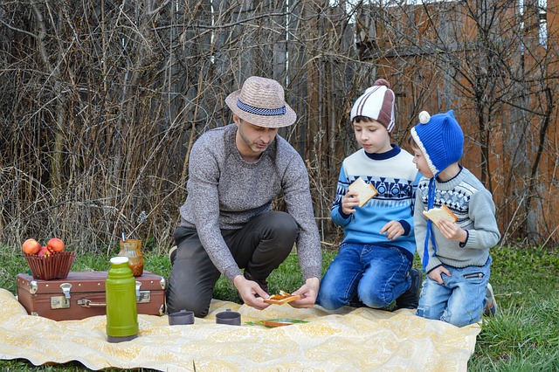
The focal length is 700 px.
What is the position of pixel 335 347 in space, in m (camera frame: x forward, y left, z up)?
(2.95, -0.24, -0.68)

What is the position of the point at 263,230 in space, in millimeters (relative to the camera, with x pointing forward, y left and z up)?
(3775, 88, -244)

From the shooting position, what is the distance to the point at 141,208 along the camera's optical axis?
5723 mm

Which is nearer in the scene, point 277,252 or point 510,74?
point 277,252

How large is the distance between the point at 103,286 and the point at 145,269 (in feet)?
3.98

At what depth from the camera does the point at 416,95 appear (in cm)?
611

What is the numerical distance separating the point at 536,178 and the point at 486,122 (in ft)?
2.06

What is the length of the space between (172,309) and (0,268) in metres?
1.49

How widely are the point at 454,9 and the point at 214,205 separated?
3.34 meters

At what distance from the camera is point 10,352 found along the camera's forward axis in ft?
9.57

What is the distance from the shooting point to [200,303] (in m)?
3.65

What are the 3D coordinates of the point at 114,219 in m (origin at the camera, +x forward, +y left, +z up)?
(5.48, 1.30, -0.26)

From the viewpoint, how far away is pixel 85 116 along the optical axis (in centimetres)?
558

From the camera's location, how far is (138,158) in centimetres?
570

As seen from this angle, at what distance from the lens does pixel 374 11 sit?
6027mm

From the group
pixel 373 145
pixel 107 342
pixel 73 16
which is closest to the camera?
pixel 107 342

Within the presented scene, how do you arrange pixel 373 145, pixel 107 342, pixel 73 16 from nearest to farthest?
pixel 107 342 → pixel 373 145 → pixel 73 16

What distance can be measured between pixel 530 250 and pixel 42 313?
3.92 meters

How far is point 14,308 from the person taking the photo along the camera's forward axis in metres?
3.50

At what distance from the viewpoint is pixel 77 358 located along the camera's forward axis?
9.28 feet

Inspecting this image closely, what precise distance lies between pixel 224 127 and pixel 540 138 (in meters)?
3.18

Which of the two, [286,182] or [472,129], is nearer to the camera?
[286,182]

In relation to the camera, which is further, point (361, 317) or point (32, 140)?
point (32, 140)
